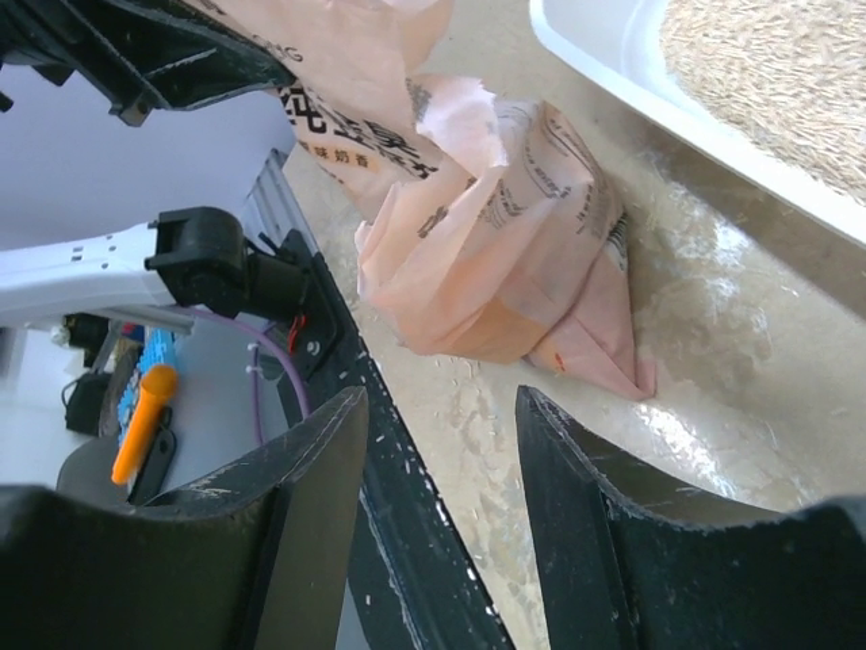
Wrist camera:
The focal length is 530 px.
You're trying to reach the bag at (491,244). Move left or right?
Right
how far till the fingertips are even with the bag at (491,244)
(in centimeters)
~7.9cm
